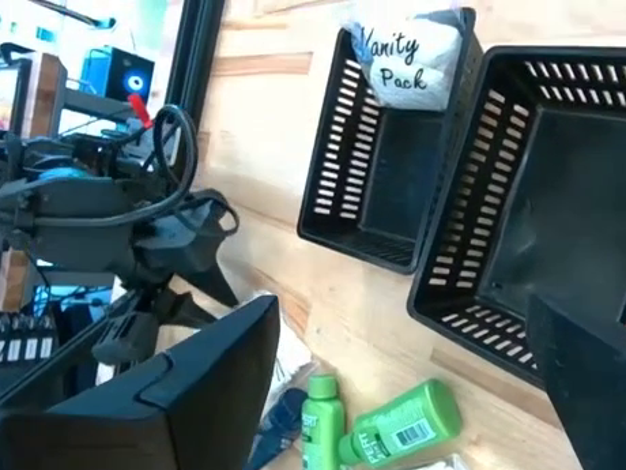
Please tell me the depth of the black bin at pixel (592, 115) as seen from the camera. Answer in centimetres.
24.6 centimetres
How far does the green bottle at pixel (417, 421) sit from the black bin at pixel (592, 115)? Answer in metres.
0.210 metres
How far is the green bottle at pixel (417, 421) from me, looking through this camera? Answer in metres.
0.280 metres
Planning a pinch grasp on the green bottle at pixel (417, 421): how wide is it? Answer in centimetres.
3.4 centimetres
